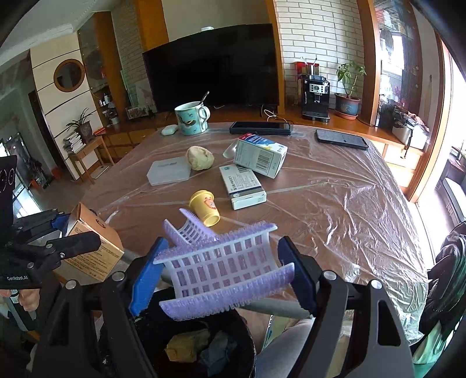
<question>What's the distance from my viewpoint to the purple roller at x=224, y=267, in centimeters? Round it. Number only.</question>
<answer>9</answer>
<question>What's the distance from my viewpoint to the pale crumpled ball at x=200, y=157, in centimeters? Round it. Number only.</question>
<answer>32</answer>
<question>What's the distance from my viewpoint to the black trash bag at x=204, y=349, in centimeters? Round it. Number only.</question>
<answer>29</answer>
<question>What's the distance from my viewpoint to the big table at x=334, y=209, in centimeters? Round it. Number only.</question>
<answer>23</answer>
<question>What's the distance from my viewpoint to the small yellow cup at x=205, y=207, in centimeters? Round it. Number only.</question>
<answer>23</answer>
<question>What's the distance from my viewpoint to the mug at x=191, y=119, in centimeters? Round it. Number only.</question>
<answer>45</answer>
